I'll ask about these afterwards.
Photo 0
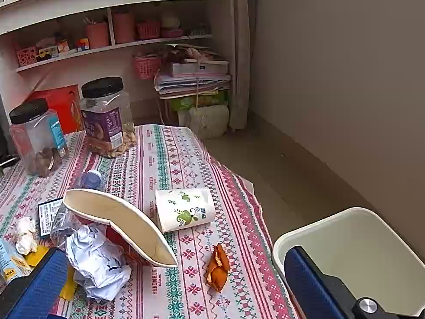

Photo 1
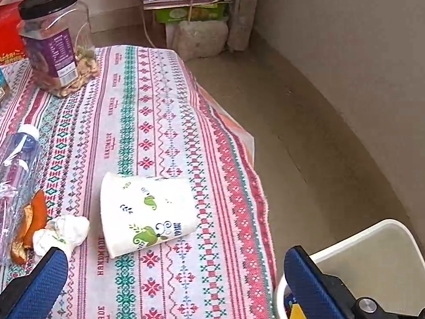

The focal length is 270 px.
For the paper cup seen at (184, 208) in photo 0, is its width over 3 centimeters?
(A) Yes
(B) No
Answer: A
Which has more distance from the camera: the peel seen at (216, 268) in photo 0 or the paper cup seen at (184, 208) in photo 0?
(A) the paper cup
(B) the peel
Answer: A
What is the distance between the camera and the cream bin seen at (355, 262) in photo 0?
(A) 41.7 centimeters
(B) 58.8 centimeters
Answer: A
